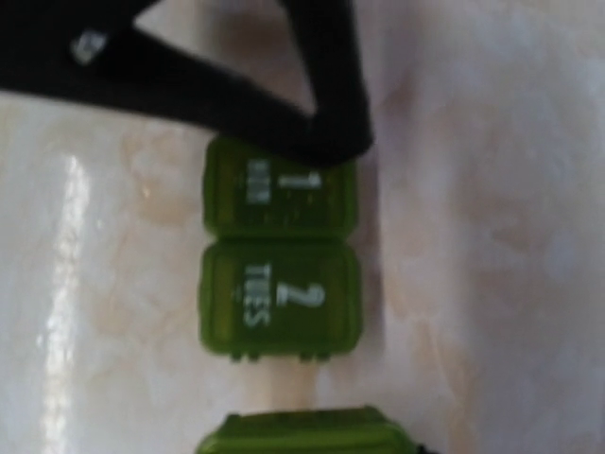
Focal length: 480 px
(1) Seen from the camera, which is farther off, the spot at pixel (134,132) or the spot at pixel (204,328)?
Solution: the spot at pixel (134,132)
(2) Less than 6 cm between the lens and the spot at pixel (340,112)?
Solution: no
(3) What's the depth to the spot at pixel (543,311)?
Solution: 14.9 cm
